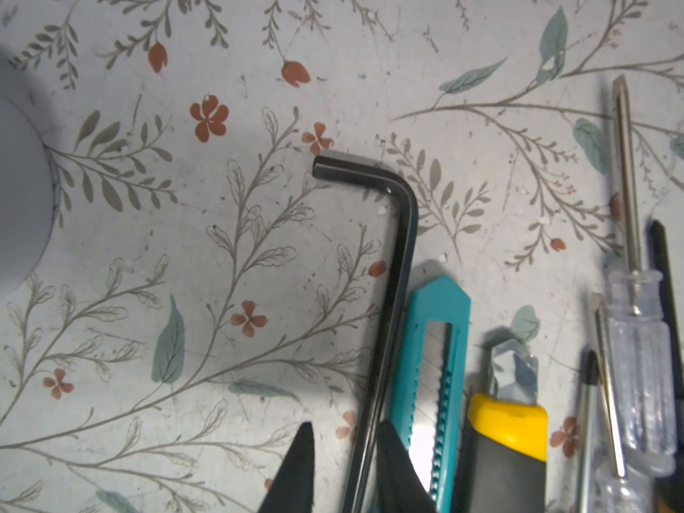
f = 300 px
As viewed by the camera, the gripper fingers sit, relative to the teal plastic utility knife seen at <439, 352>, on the left.
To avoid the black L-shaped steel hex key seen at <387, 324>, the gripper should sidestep left.
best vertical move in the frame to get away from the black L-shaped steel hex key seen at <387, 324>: down
